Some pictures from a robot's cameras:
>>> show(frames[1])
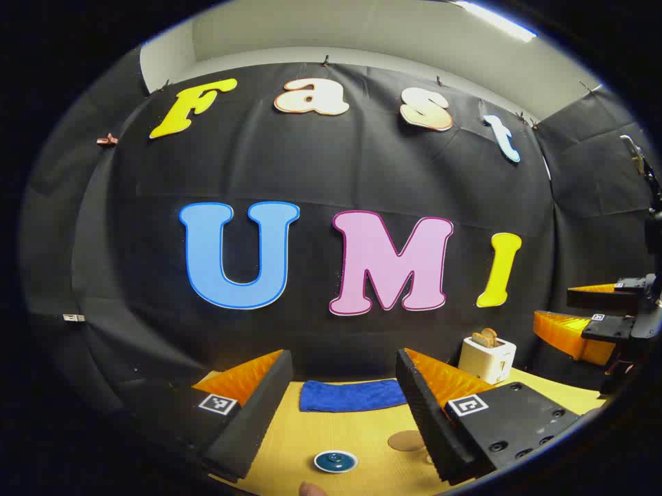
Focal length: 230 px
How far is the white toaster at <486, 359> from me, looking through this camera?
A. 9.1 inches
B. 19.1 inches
B
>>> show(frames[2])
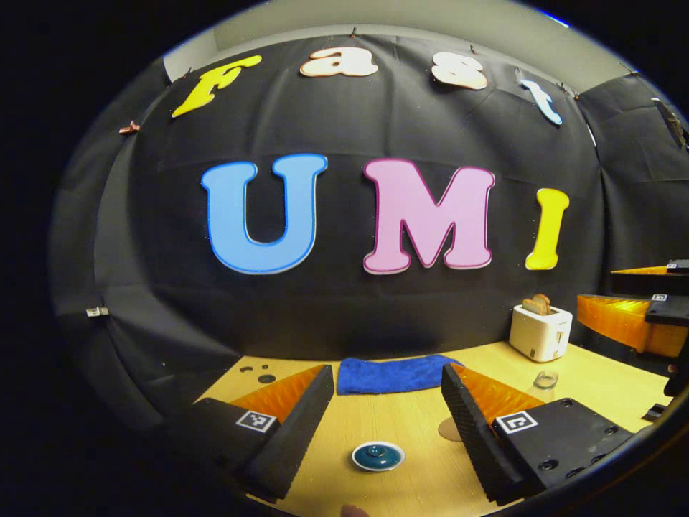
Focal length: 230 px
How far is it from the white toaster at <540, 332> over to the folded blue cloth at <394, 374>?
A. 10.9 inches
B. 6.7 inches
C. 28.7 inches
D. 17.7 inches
D
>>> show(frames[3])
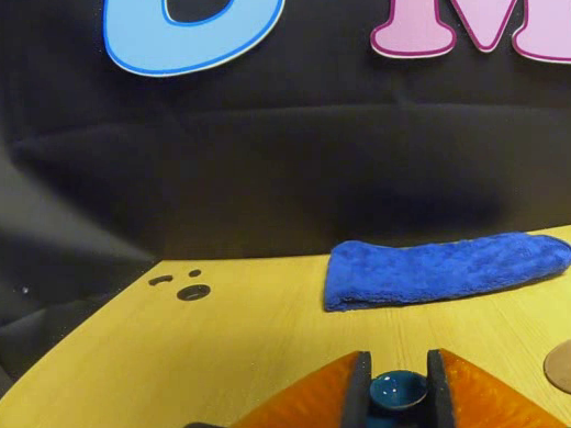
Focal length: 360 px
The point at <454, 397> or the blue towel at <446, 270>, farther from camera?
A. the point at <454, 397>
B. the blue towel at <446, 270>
B
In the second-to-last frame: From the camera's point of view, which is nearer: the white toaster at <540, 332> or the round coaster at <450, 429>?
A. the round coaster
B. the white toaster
A
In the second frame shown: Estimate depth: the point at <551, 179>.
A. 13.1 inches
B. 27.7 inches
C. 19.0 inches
C
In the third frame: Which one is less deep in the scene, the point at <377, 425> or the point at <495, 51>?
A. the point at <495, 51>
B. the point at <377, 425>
B
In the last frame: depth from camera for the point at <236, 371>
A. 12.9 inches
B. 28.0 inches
A
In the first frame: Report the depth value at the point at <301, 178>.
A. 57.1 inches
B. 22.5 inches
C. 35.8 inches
B
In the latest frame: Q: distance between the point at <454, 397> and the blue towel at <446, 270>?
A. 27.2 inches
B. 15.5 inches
B
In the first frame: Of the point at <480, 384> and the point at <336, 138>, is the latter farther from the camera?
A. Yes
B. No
A
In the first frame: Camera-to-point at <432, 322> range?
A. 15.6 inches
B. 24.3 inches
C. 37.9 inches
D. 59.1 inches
B
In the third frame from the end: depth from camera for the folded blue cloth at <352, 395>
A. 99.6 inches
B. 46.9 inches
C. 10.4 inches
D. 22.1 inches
D
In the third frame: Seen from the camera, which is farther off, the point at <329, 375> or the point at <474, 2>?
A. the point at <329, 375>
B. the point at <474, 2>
B
